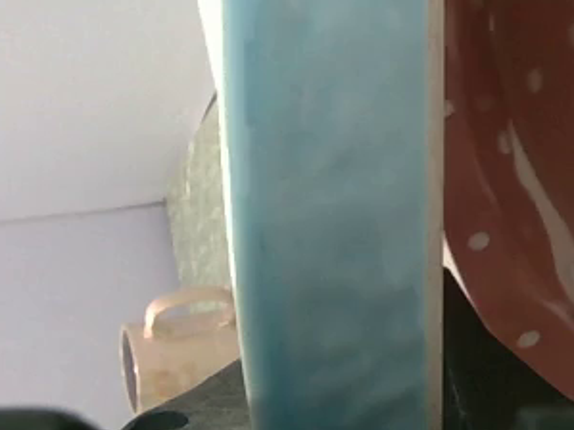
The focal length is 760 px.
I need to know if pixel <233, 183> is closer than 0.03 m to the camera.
no
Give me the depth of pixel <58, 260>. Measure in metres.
Its depth is about 1.074 m.
